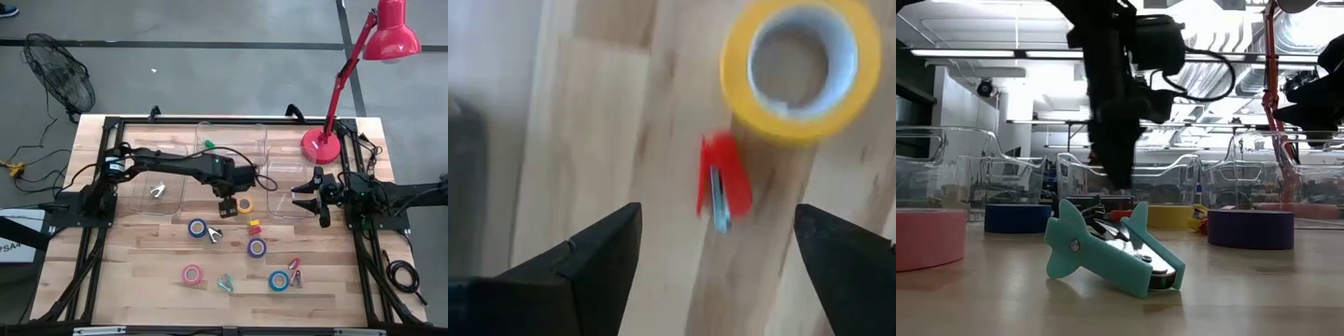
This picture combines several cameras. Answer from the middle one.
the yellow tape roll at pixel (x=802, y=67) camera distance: 5.4 inches.
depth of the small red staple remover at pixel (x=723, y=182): 5.5 inches.
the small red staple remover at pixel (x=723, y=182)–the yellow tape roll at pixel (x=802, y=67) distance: 2.6 inches.
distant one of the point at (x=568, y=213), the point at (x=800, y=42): The point at (x=568, y=213).
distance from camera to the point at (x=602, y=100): 6.0 inches.
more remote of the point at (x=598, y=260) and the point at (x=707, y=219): The point at (x=707, y=219).
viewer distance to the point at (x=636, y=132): 6.0 inches.
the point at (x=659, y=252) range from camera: 6.4 inches.
